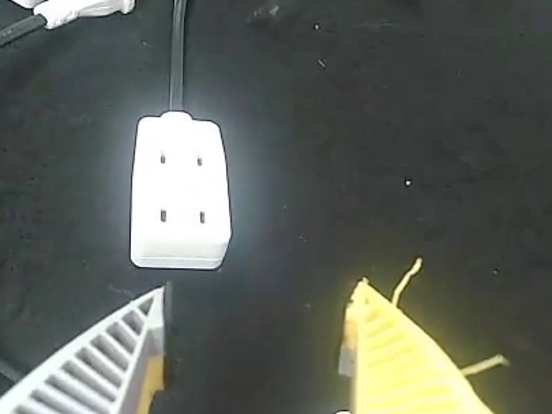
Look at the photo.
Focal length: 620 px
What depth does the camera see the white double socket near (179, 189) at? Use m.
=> 0.194 m
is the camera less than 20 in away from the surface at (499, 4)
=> Yes
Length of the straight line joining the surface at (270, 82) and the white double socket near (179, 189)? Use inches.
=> 3.6 in
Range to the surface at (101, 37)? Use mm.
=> 249 mm
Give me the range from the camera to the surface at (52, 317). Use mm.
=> 184 mm
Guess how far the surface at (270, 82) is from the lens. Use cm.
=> 26.7 cm
